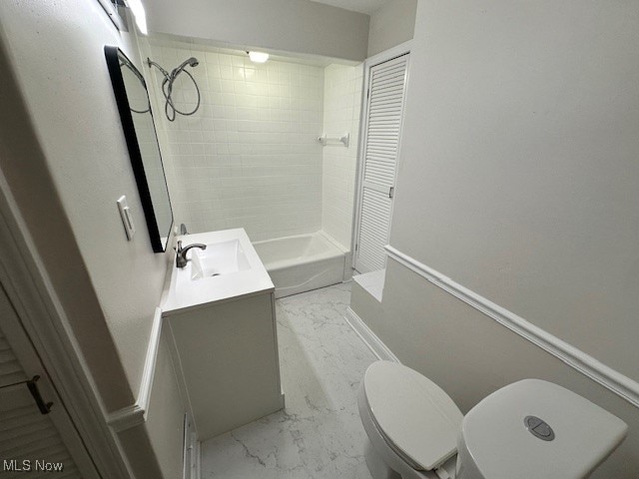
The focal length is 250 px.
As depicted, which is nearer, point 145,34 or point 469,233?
point 469,233

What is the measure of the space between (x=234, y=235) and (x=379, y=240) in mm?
1210

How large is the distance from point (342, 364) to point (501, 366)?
0.99 meters

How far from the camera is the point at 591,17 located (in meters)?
0.66

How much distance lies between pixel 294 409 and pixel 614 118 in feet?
5.68

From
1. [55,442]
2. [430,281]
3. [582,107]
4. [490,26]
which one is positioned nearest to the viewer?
[55,442]

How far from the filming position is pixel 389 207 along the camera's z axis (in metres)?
2.06

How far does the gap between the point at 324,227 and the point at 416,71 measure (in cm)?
207

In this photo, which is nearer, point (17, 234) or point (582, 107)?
point (17, 234)

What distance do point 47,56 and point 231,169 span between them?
83.4 inches

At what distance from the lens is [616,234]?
67cm

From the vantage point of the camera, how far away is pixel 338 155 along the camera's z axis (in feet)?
8.42

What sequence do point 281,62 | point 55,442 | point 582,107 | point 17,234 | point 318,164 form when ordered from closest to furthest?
point 17,234 < point 55,442 < point 582,107 < point 281,62 < point 318,164

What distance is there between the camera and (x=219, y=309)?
107 cm

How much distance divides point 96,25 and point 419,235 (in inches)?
55.6

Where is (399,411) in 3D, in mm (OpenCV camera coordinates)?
(298, 638, 942)

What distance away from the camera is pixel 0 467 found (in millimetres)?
540

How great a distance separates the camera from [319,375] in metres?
1.64

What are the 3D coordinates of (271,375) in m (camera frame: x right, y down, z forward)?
(-0.25, 0.69, 1.30)

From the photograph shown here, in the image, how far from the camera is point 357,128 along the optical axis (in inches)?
87.0

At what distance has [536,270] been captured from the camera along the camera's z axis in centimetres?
84

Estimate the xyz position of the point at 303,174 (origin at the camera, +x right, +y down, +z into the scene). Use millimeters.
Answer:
(-183, -726, 2824)

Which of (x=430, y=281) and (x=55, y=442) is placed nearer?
(x=55, y=442)
